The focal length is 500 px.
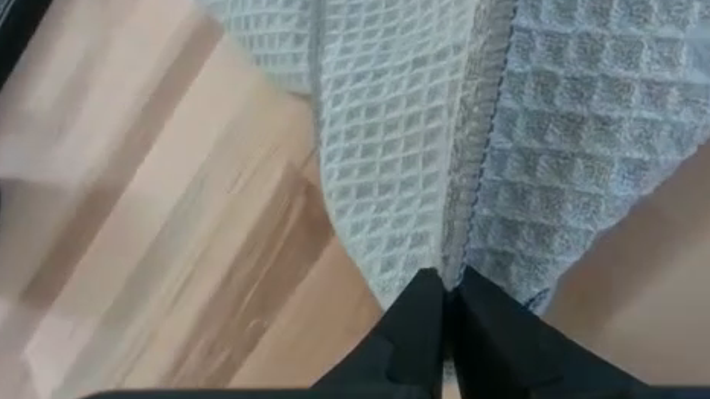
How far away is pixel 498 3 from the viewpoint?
9.9cm

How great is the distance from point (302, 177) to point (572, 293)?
0.110m

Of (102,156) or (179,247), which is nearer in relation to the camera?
(179,247)

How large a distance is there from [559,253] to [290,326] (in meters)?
0.105

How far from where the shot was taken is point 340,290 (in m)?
0.173

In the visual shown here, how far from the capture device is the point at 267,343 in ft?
0.614

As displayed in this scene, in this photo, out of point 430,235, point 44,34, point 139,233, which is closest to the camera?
point 430,235

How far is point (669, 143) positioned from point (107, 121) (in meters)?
0.294

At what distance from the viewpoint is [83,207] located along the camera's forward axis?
11.68 inches

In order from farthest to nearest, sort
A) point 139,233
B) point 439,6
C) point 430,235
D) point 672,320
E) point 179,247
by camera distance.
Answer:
1. point 139,233
2. point 179,247
3. point 439,6
4. point 430,235
5. point 672,320

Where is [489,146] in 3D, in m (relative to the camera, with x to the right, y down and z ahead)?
(0.032, -0.012, 0.113)

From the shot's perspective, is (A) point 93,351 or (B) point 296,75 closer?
(B) point 296,75

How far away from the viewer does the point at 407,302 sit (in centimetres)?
8.6

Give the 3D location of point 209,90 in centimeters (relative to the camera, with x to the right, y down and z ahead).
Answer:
(-7.0, -5.3, 24.7)

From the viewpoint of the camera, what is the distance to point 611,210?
111mm

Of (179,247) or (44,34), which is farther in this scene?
(44,34)

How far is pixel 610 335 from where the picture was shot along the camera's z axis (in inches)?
4.66

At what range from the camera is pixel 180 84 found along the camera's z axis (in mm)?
264

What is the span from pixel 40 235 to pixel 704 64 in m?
0.352

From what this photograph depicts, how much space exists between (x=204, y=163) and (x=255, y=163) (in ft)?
0.114

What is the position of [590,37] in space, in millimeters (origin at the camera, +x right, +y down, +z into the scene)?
(54, -37, 109)

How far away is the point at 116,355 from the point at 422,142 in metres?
0.185

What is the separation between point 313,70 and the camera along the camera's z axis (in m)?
0.197
